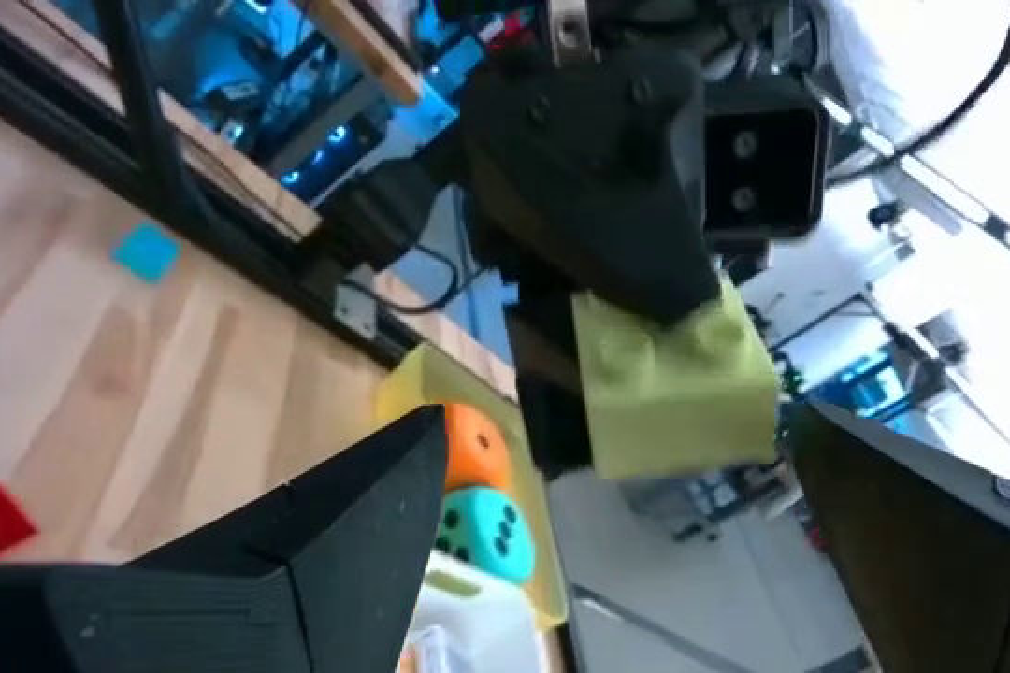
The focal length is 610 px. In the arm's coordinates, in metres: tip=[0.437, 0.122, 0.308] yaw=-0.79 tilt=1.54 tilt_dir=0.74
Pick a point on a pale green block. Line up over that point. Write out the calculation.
Pale green block: at (681, 382)
Spot straight below the gripper: (635, 437)
Gap right in the picture ≈ -0.008 m, after correcting for the viewing angle (in raw pixels, the point is right of the landing spot)
Gap up in the picture ≈ -0.008 m, after correcting for the viewing angle (in raw pixels, the point is above the landing spot)
Picture right, in the arm's axes = (cos(yaw), sin(yaw)) = (cos(-0.79), sin(-0.79)) = (0.704, -0.710)
Picture up, in the arm's axes = (-sin(yaw), cos(yaw)) = (0.710, 0.704)
Move = gap right · picture right + gap up · picture up = -0.008 · (0.704, -0.710) + (-0.008) · (0.710, 0.704) = (-0.011, 0.000) m
New position = tip + move = (0.437, 0.122) + (-0.011, 0.000) = (0.426, 0.122) m
Distance to move = √((-0.011)² + 0.000²) = 0.011 m
Lined up before the move (within 0.02 m)? 0.011 < 0.02, so yes
